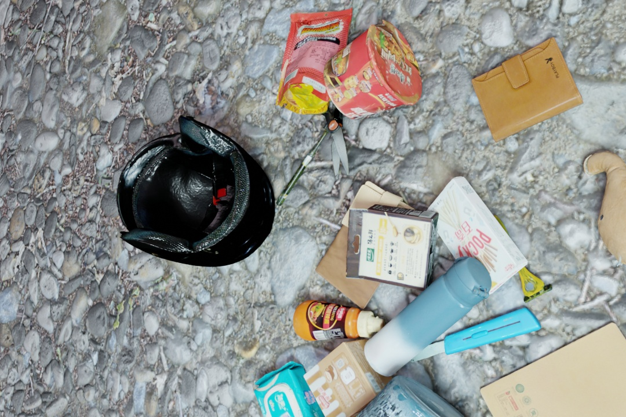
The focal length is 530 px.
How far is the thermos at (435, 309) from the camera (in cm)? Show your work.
Edge pixels: (372, 368), (484, 267)
True size parallel to the image plane ≈ 21.7 cm
Size in the image = √((484 - 372)² + (368 - 267)²) = 151 px
Depth = focal length × true size / size in the image = 530 × 21.7 / 151 = 76.2 cm
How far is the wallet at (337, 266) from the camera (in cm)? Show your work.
Edge pixels: (328, 247), (377, 287)
True size parallel to the image plane ≈ 10.5 cm
Size in the image = √((377 - 328)² + (287 - 247)²) = 63 px
Depth = focal length × true size / size in the image = 530 × 10.5 / 63 = 88.3 cm
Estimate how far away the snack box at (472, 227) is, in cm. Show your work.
Edge pixels: (440, 192), (507, 280)
True size parallel to the image plane ≈ 15.9 cm
Size in the image = √((507 - 440)² + (280 - 192)²) = 111 px
Depth = focal length × true size / size in the image = 530 × 15.9 / 111 = 75.9 cm
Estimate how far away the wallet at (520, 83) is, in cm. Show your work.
Edge pixels: (481, 109), (568, 70)
True size parallel to the image plane ≈ 13.8 cm
Size in the image = √((568 - 481)² + (109 - 70)²) = 95 px
Depth = focal length × true size / size in the image = 530 × 13.8 / 95 = 77.0 cm
